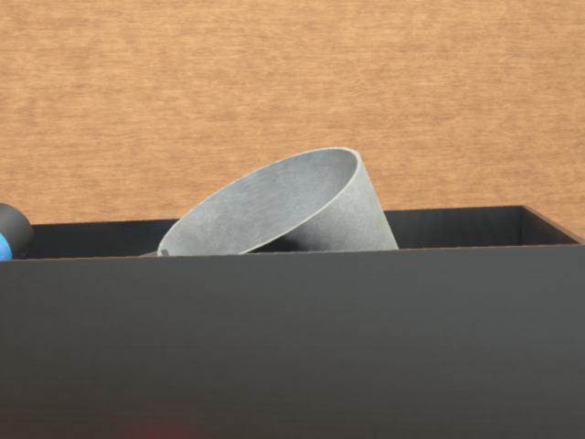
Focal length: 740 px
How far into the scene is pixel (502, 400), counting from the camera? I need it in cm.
Around 40.0 cm.
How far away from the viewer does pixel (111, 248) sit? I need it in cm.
Looks like 87.5 cm.
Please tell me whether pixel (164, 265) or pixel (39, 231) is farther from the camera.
Pixel (39, 231) is deeper.
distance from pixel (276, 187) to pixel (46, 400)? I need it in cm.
Looks like 26.8 cm.
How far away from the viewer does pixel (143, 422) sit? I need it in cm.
Estimated at 44.8 cm.
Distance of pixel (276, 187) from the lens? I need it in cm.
The camera is 64.2 cm from pixel (276, 187).
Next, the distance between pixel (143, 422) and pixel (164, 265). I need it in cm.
9.7 cm
